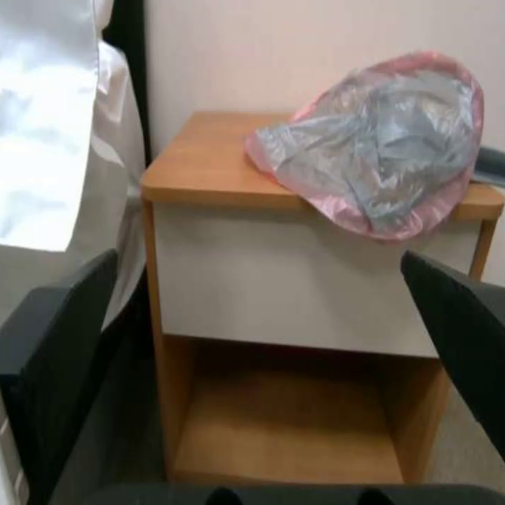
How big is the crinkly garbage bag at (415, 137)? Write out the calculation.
Physical size ≈ 20.7 cm
Edges: (309, 201), (483, 96)
Size in pixels = √((483 - 309)² + (201 - 96)²) = 203 px
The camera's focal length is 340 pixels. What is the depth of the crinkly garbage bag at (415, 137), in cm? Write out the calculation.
Depth = focal length × physical size / size in pixels = 340 × 20.7 / 203 = 34.7 cm
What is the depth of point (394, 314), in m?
0.41
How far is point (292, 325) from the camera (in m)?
0.43
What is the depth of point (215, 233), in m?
0.40
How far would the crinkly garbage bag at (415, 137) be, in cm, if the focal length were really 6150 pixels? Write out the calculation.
Depth = focal length × physical size / size in pixels = 6150 × 20.7 / 203 = 627.1 cm
